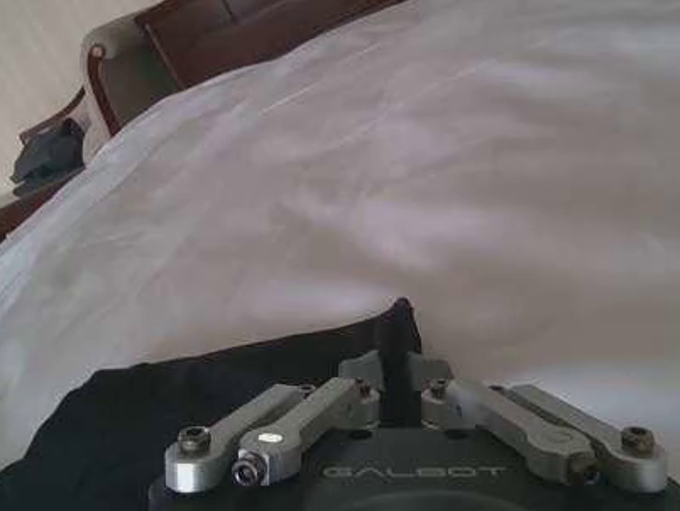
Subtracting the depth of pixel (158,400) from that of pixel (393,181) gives 12.2 cm.
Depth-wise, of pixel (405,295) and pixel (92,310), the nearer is pixel (405,295).
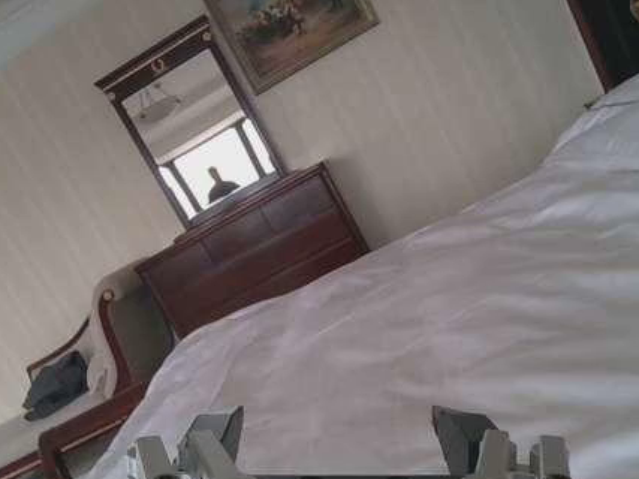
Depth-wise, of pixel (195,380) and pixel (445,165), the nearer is pixel (195,380).
